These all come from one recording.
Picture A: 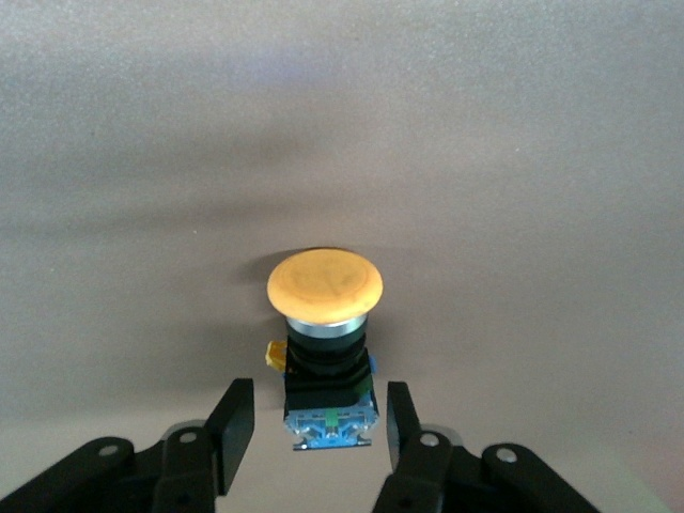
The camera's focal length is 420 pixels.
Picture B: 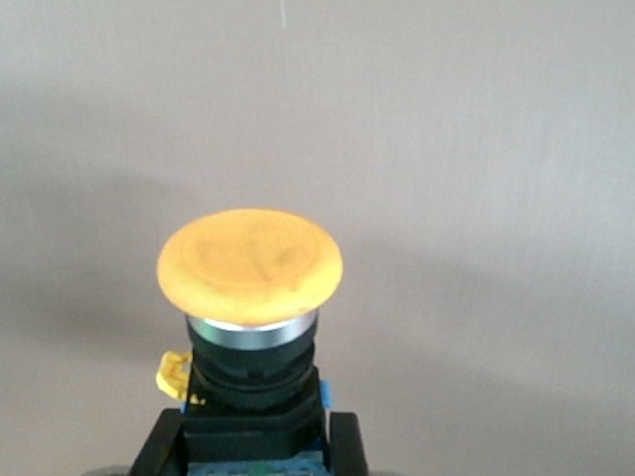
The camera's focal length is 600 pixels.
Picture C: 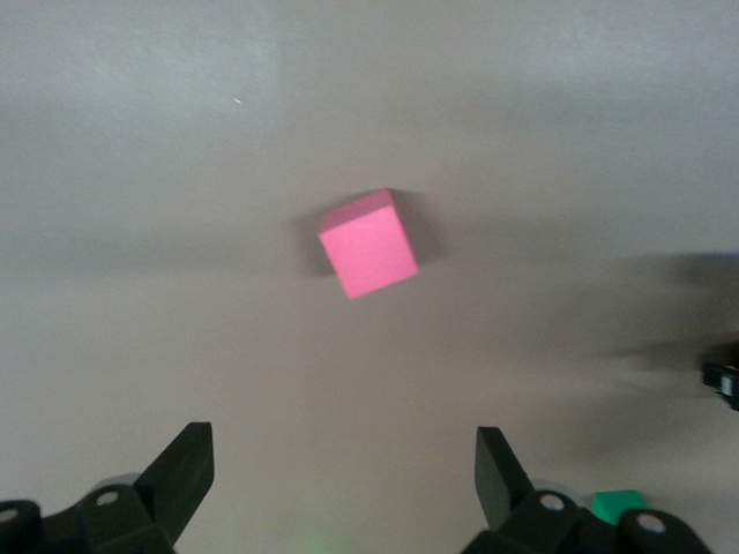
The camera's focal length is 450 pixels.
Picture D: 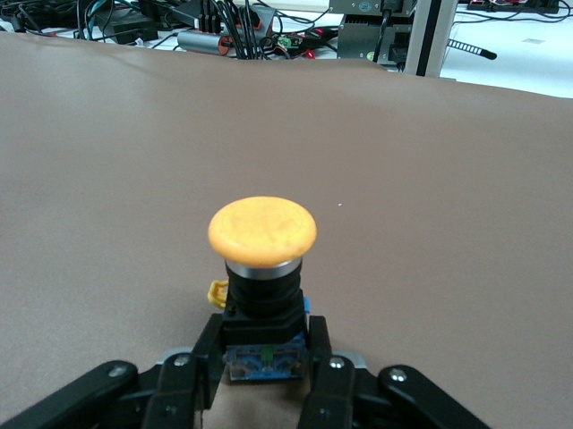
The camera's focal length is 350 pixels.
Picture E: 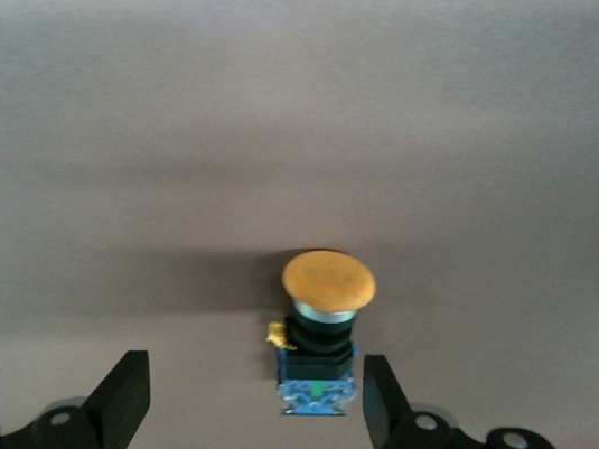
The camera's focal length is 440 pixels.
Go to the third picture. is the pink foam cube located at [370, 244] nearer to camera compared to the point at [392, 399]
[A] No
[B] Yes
[B]
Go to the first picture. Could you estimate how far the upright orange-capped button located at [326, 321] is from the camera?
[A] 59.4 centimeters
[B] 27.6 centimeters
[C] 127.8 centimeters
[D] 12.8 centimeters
[D]
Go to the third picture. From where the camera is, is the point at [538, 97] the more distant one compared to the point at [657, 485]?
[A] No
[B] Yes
[A]
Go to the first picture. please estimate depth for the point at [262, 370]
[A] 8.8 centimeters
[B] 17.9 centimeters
[B]
